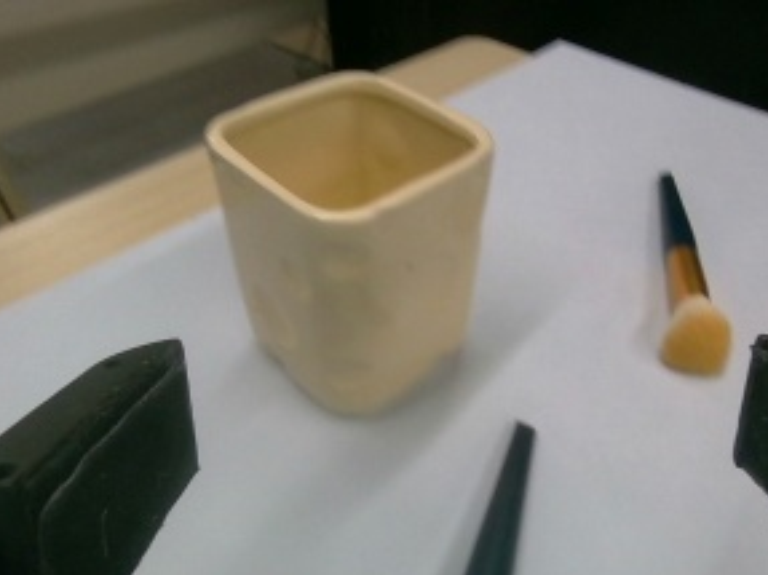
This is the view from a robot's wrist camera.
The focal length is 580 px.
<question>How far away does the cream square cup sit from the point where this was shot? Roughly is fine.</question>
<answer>26cm</answer>
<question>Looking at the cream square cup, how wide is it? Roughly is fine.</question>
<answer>10cm</answer>
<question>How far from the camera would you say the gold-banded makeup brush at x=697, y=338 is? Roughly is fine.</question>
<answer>27cm</answer>
